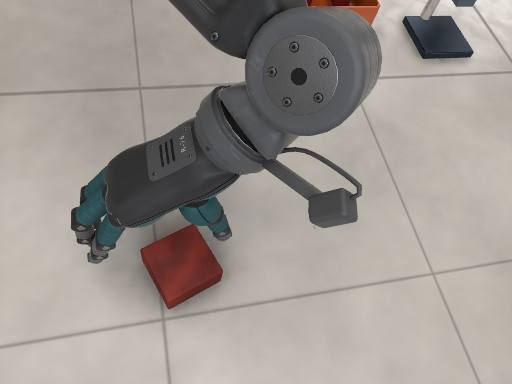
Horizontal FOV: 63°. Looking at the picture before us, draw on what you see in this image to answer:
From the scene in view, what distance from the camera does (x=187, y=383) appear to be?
1.251 ft

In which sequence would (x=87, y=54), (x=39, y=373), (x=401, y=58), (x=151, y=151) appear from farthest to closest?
(x=401, y=58) > (x=87, y=54) > (x=39, y=373) > (x=151, y=151)

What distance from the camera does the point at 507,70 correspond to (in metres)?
0.685

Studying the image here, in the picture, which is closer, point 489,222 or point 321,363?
point 321,363

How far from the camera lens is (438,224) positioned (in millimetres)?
511

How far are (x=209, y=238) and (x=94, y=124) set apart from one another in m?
0.203

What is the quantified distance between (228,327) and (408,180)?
29.5 centimetres

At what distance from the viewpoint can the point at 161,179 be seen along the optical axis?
29.9cm

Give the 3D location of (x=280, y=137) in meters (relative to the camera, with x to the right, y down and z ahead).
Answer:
(0.015, -0.033, 0.258)

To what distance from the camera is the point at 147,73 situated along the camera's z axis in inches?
22.15

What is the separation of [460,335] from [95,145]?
45.6cm

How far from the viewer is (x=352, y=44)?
0.709 feet

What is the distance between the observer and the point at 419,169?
0.550m

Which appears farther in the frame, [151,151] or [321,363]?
[321,363]

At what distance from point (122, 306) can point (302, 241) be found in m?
0.200

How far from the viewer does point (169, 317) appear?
1.338ft

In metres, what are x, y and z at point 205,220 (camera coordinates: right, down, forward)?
(-0.039, 0.022, 0.328)

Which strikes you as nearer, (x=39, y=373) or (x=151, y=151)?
(x=151, y=151)

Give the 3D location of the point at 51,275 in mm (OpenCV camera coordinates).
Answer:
(-200, 82, 411)

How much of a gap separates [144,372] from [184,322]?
0.056 meters

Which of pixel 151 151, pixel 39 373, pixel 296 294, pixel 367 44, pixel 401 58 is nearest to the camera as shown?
pixel 367 44

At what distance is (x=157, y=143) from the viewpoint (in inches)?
12.26

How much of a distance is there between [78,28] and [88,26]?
0.045 feet
